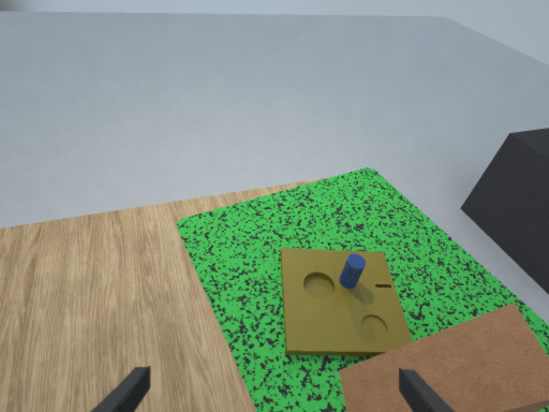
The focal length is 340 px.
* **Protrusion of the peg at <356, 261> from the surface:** 5 cm
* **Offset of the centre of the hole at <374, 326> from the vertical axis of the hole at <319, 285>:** 9 cm
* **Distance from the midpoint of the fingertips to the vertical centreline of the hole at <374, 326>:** 23 cm
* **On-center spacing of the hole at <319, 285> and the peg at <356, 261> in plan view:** 4 cm
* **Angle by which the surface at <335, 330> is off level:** 0 degrees
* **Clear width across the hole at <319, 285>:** 5 cm
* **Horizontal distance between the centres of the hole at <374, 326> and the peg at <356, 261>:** 7 cm
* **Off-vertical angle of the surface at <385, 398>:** 41 degrees
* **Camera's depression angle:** 43 degrees
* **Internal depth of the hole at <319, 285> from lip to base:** 1 cm
